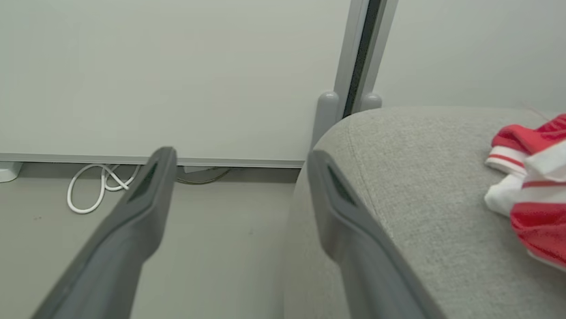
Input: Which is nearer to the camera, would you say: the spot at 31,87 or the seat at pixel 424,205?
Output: the seat at pixel 424,205
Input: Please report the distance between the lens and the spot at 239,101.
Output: approximately 62.9 cm
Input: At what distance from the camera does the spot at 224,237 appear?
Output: approximately 64.1 cm
